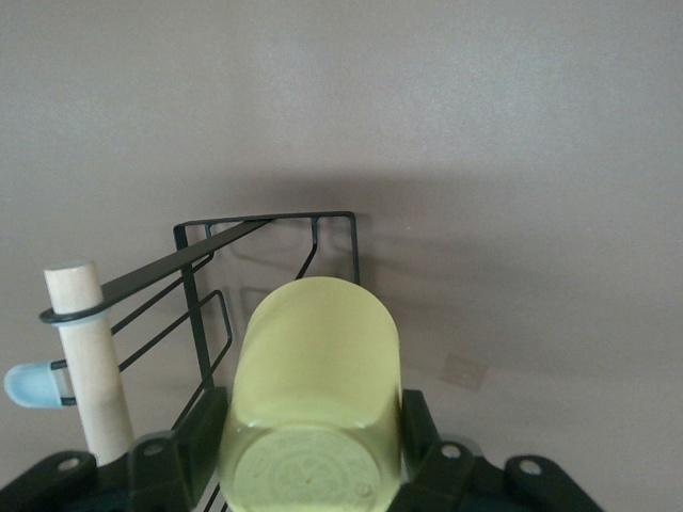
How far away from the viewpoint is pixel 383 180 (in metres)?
0.271

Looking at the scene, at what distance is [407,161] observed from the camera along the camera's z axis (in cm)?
26.5

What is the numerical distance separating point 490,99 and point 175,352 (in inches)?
11.70

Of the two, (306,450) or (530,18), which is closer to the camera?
(306,450)

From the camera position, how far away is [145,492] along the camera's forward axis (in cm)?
9.2

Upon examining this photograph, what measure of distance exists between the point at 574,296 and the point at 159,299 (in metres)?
0.292

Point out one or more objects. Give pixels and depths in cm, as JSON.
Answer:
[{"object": "yellow cup", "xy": [312, 405], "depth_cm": 12.0}]

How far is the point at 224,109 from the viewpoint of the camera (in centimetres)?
27.6

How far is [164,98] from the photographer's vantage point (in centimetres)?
28.1

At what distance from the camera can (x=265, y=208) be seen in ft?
0.949

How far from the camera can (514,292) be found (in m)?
0.276

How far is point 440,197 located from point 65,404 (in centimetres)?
22.5

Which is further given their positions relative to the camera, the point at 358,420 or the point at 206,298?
the point at 206,298

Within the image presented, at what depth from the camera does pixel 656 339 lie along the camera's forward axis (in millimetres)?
268

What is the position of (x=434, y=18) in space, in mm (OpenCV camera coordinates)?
(53, -141, 241)

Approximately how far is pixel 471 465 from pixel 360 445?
3.1cm

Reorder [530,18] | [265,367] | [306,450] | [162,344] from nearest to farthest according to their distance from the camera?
1. [306,450]
2. [265,367]
3. [530,18]
4. [162,344]

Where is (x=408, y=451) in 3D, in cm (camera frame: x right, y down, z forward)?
(2.0, 6.2, 13.1)
